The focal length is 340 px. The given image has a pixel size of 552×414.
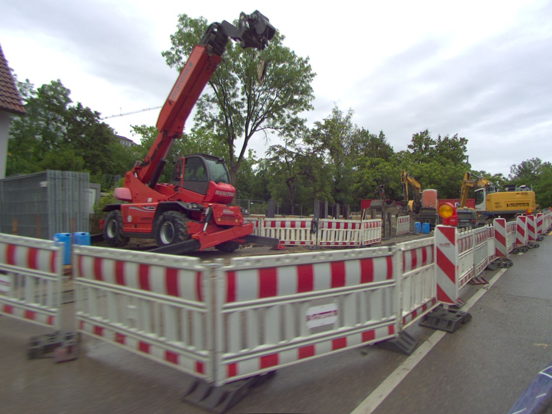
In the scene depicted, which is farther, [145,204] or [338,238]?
[338,238]

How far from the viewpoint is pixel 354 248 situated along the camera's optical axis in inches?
518

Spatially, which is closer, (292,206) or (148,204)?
(148,204)

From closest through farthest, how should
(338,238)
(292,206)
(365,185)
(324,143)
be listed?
(338,238), (324,143), (292,206), (365,185)

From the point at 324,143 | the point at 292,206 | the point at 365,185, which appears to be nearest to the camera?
the point at 324,143

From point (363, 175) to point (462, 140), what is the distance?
2702 centimetres

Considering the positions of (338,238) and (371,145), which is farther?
(371,145)

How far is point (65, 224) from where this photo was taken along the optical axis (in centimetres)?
784

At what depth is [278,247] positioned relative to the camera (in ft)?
38.2

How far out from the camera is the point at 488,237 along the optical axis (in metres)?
9.11

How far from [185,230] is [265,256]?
2.36 meters

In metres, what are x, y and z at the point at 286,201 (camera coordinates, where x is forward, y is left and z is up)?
(34.21, -1.02, 0.55)

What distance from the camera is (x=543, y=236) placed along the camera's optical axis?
55.6 feet

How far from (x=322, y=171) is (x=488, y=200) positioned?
1413 cm

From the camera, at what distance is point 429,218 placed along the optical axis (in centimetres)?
2356

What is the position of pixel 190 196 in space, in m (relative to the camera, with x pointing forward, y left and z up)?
(11.09, 2.75, 0.33)

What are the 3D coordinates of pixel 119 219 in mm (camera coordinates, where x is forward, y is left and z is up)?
(10943, 4997, -381)

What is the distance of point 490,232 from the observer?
29.7 feet

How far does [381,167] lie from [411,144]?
1791 cm

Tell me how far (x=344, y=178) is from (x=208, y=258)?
1081 inches

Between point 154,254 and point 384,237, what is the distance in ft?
39.3

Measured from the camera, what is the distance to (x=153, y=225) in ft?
32.2

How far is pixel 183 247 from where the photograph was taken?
8.49 m
